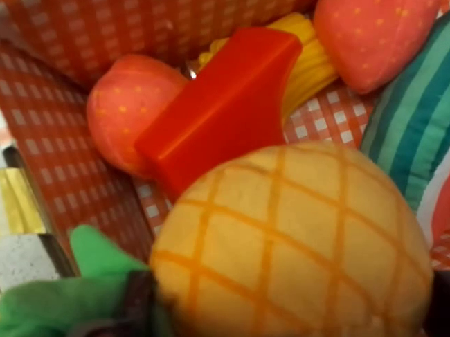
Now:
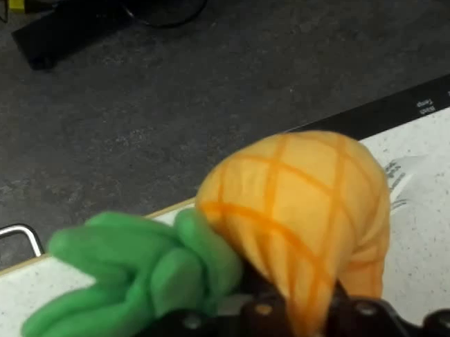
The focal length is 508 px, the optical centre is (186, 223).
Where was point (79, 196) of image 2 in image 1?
hidden
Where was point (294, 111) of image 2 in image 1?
hidden
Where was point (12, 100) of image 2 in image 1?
out of view
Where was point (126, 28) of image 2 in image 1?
out of view
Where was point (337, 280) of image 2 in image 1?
on the gripper
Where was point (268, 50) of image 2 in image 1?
out of view
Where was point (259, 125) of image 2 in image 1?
hidden
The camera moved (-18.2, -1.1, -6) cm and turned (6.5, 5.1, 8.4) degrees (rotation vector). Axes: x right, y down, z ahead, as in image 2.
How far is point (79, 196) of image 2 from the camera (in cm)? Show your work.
Match in image 1: hidden, so can't triangulate
Estimated depth ≈ 114.8 cm
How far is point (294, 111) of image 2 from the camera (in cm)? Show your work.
Match in image 1: hidden, so can't triangulate
Estimated depth ≈ 125.2 cm
